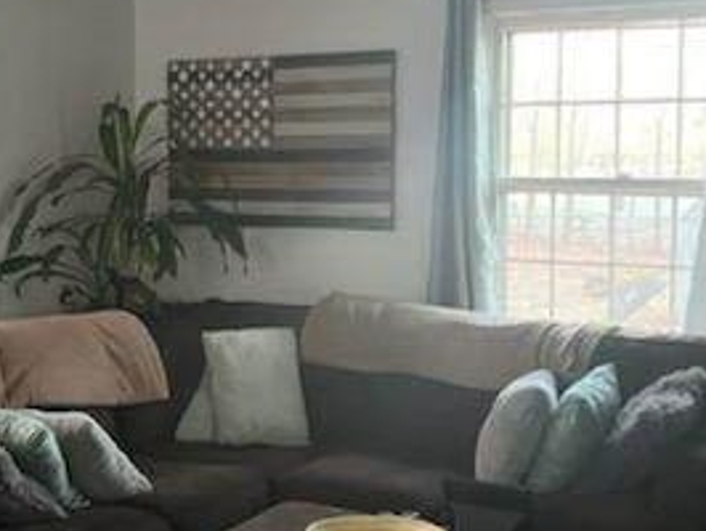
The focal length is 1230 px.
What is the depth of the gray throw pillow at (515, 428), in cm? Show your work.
Opposite edges: (541, 369), (492, 485)
True size: about 38.9 cm
Size in the image = sqrt((541 - 492)^2 + (485 - 369)^2) = 126 px
Depth = focal length * true size / size in the image = 1230 * 38.9 / 126 = 379.7 cm
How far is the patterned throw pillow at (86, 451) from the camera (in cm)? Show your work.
Opposite edges: (46, 410), (126, 500)
True size: about 36.8 cm
Size in the image = sqrt((126 - 46)^2 + (500 - 410)^2) = 120 px
Depth = focal length * true size / size in the image = 1230 * 36.8 / 120 = 377.2 cm
